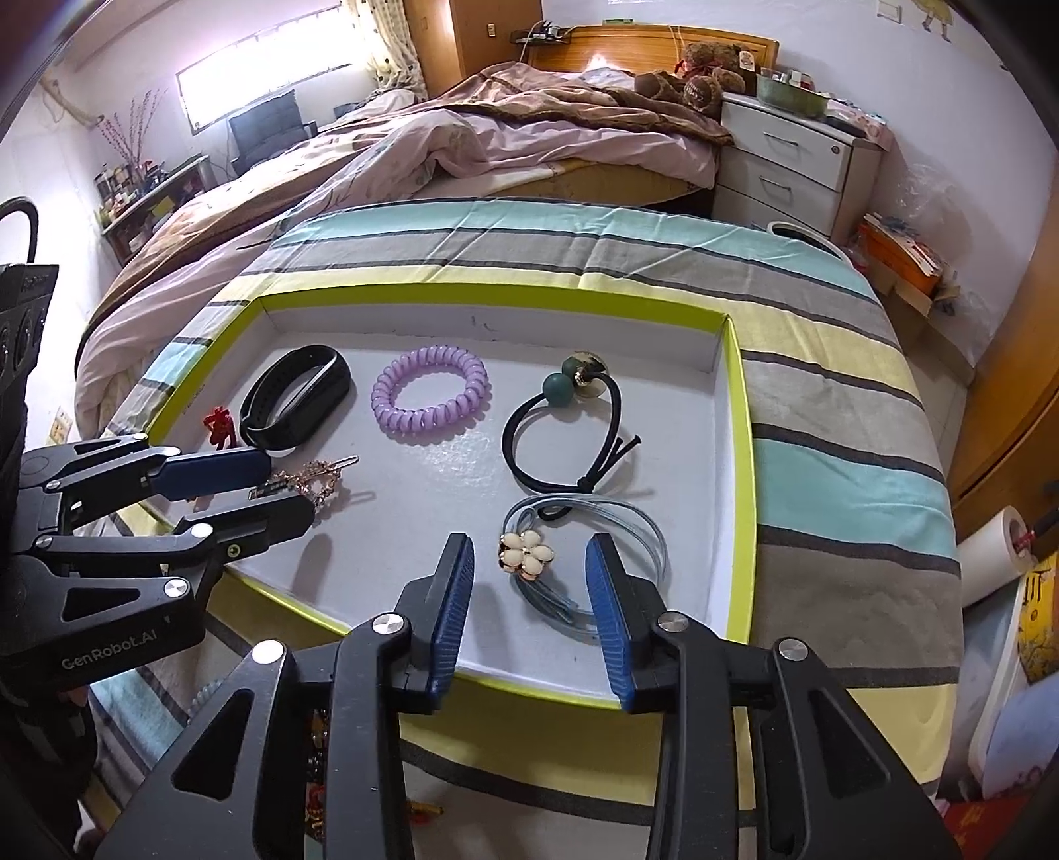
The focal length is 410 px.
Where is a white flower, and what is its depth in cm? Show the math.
Location: (523, 556)
Opposite edges: (501, 535), (543, 569)
Apparent size = √((543 − 501)² + (569 − 535)²) = 54 px
Actual size ≈ 1.7 cm
Depth = focal length × actual size / apparent size = 410 × 1.7 / 54 = 12.9 cm
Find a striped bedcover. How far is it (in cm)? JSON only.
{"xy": [858, 571], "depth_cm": 11.2}
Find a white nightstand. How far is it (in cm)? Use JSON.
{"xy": [788, 169], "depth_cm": 70.6}
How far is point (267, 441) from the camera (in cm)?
16.1
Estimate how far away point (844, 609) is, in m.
0.106
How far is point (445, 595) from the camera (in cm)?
8.8
